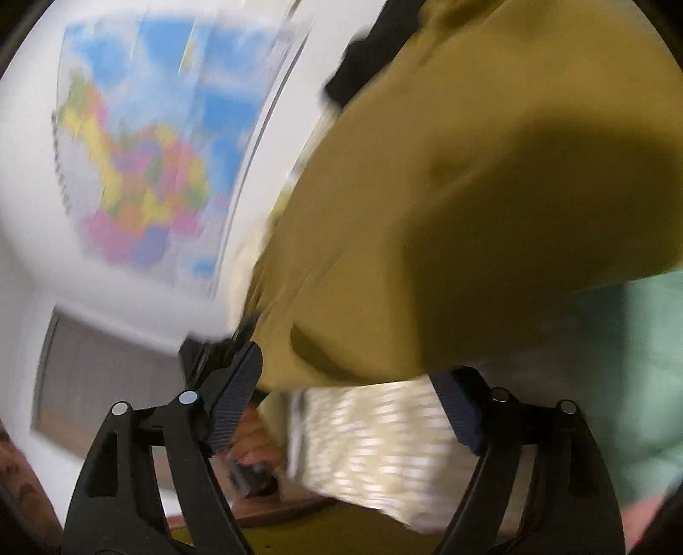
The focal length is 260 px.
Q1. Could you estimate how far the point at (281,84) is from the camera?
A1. Roughly 379 millimeters

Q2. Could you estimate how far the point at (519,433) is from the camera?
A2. Roughly 52 millimeters

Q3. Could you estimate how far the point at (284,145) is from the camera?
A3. Roughly 490 millimeters

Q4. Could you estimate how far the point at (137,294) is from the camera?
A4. Roughly 903 millimeters

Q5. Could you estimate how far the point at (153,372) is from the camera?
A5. Roughly 1237 millimeters

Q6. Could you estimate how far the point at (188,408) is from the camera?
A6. Roughly 67 millimeters

